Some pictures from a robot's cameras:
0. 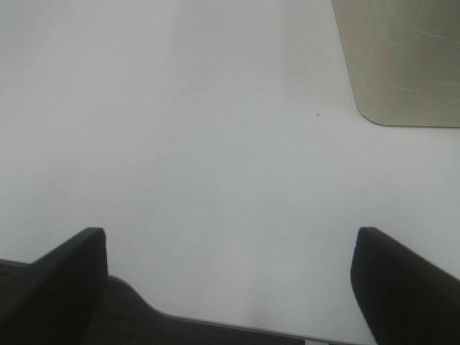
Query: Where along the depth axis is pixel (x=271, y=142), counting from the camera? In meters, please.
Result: ~0.399 m
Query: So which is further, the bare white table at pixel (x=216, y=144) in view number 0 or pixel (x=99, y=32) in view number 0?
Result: Pixel (x=99, y=32) in view number 0
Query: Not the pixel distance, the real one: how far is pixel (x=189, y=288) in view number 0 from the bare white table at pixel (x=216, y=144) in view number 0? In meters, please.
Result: ~0.155 m
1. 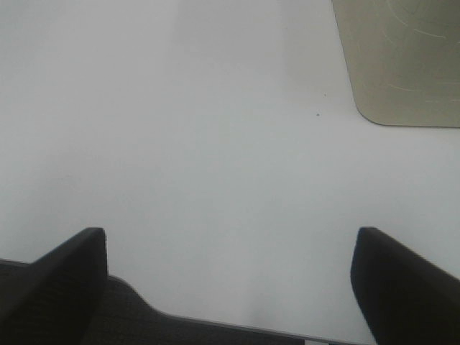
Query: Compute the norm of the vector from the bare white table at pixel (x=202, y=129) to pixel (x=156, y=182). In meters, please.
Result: ~0.082 m
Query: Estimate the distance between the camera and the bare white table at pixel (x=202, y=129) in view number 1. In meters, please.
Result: ~0.407 m
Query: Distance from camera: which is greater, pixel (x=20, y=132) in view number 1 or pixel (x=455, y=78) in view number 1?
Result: Pixel (x=20, y=132) in view number 1
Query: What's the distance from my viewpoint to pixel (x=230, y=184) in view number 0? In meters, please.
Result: ~0.369 m
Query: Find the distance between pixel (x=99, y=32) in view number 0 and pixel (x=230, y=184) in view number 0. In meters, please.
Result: ~0.296 m
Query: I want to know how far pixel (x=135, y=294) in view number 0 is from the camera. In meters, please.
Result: ~0.310 m
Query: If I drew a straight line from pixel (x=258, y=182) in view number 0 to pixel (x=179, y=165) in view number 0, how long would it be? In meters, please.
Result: ~0.085 m
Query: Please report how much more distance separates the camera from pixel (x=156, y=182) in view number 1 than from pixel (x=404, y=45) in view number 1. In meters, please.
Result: ~0.052 m
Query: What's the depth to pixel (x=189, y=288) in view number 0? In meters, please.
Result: ~0.314 m
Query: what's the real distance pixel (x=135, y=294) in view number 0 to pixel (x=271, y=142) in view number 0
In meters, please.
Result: ~0.205 m
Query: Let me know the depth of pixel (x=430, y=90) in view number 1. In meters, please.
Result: ~0.357 m
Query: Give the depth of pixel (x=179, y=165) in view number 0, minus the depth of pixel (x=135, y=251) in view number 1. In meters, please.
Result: 0.051 m
